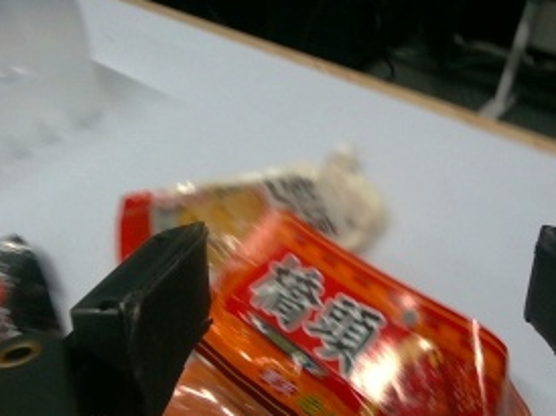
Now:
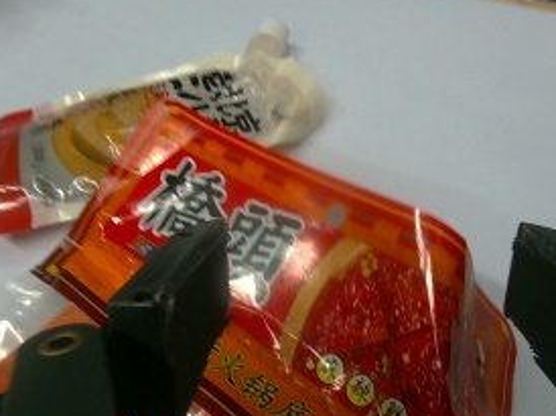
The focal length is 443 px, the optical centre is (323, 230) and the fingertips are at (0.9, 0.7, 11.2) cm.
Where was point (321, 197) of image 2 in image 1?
[398, 301]
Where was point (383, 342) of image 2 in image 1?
out of view
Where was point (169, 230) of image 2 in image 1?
[276, 310]
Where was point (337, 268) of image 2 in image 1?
[411, 358]
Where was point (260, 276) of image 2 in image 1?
[349, 356]
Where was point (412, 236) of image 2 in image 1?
[470, 341]
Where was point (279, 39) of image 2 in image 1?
[350, 159]
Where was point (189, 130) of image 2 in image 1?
[293, 234]
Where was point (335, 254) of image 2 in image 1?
[409, 346]
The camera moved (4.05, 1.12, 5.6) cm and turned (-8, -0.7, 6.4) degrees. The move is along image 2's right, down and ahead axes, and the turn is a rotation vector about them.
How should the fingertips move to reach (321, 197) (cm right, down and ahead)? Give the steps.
Match in image 1: (398, 301)
Lens distortion: small
Corrected for the turn = (398, 301) rotated by (8, 0.7, -6.4) degrees = (407, 230)
Parallax in x = 407 − 321 = 86 px
Pixels from centre = 407 − 323 = 84 px
Depth = (focal length × move right − pixels from centre × move ahead) / parallax = (443 × 4.05 − 84 × 5.6) / 86 = (1794.15 − 470.4) / 86 = 1323.75 / 86 = 15.4 cm
Right of the camera = (x − centre x) × depth / focal length = (321 − 323) × 15.4 / 443 = -0.1 cm
Down from the camera = (y − centre y) × depth / focal length = (197 − 230) × 15.4 / 443 = -1.1 cm
From the fingertips = (right, down, depth) − fingertips = (-0.1, -1.1, 15.4) − (0.9, 0.7, 11.2) = (-1.0, -1.8, 4.2) cm
Is that point where the fingertips would close? no
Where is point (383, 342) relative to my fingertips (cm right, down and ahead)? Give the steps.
Match in image 1: out of view, so can't triangulate
Depth ≈ 12.9 cm
Right of the camera = (x − centre x) × depth / focal length = (383 − 323) × 12.9 / 443 = 1.7 cm
Down from the camera = (y − centre y) × depth / focal length = (342 − 230) × 12.9 / 443 = 3.3 cm
From the fingertips = (right, down, depth) − fingertips = (1.7, 3.3, 12.9) − (0.9, 0.7, 11.2) = (0.8, 2.6, 1.7) cm
Is that point where the fingertips would close? no
